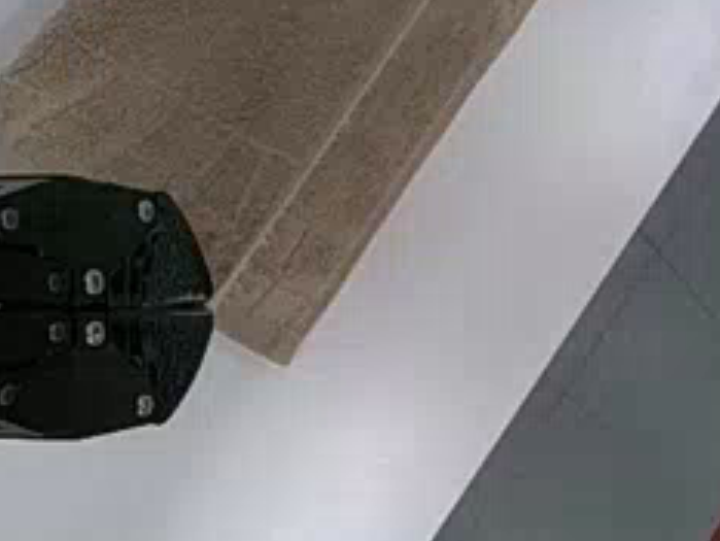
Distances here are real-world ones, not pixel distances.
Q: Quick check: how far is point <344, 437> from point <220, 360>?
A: 84 mm
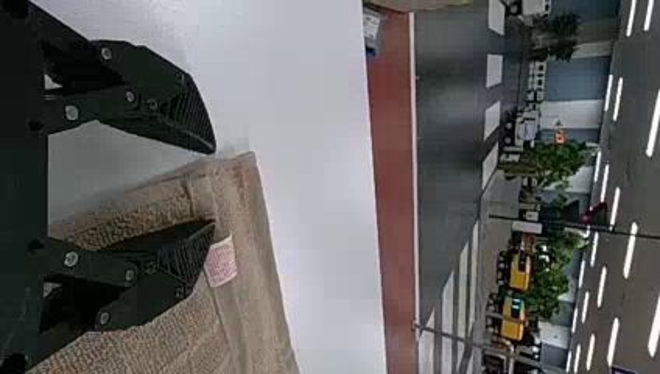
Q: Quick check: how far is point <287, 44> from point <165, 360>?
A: 225 mm
